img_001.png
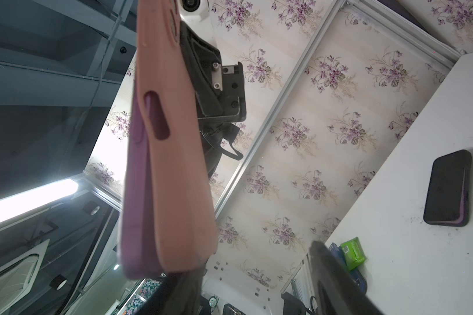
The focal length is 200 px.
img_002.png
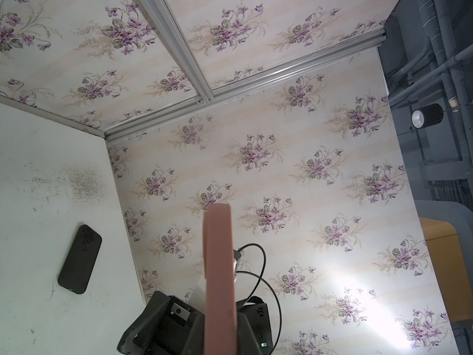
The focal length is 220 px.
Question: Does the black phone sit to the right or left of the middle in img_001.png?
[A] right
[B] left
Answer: A

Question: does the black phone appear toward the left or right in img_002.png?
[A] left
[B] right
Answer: A

